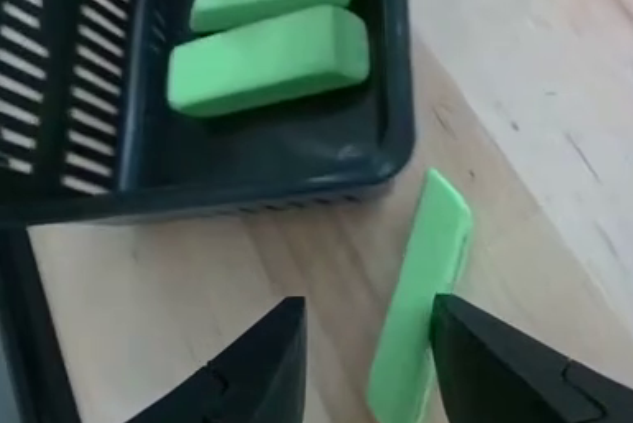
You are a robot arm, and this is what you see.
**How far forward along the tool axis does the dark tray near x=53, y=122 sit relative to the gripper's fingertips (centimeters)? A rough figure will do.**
It's 6 cm.

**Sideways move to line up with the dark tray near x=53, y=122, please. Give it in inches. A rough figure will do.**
Something like 4 in left.

